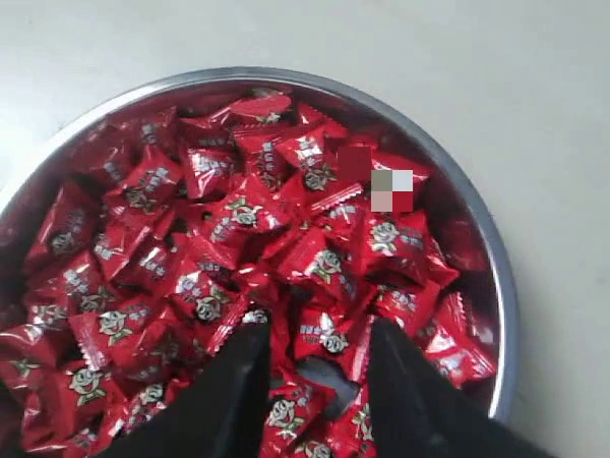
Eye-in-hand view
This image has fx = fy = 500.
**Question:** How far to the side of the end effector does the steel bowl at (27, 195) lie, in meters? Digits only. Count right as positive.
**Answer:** -0.132

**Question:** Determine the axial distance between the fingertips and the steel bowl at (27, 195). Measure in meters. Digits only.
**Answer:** 0.119

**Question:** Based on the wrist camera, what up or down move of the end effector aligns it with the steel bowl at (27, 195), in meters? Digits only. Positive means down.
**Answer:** -0.003

